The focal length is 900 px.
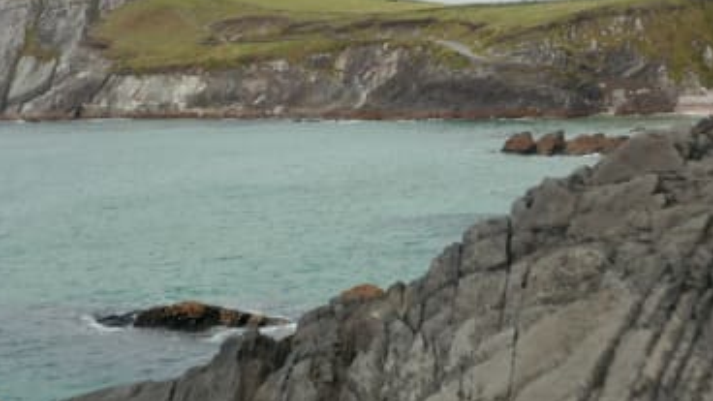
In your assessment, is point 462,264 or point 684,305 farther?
point 462,264

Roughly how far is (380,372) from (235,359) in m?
3.97

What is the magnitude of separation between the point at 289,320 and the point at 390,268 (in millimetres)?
8088

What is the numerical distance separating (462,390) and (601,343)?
286 centimetres

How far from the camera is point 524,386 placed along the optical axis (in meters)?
16.7

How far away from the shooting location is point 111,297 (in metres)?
41.5

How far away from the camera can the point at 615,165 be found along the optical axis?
20.3 metres

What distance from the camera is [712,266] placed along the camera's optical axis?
53.3ft

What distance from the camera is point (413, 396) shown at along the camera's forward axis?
59.8ft

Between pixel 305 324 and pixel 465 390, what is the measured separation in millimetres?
6380

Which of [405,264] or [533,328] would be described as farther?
[405,264]

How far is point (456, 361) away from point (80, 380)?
1649 centimetres

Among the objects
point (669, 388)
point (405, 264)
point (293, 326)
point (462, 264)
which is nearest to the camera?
point (669, 388)

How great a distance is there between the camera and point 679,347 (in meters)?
15.4

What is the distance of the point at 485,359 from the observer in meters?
17.6

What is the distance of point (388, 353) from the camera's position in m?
19.7

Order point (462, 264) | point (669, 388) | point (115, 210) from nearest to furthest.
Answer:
point (669, 388) → point (462, 264) → point (115, 210)

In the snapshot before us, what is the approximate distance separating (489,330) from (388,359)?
2.50 metres

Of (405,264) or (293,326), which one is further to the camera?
(405,264)

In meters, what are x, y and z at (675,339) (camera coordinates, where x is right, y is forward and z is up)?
(5.61, 15.55, -2.47)

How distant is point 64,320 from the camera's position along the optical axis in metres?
38.0

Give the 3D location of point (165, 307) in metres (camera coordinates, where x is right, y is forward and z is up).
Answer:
(-7.23, 36.59, -4.05)

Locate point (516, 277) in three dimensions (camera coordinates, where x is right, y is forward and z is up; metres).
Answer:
(3.35, 18.76, -1.62)
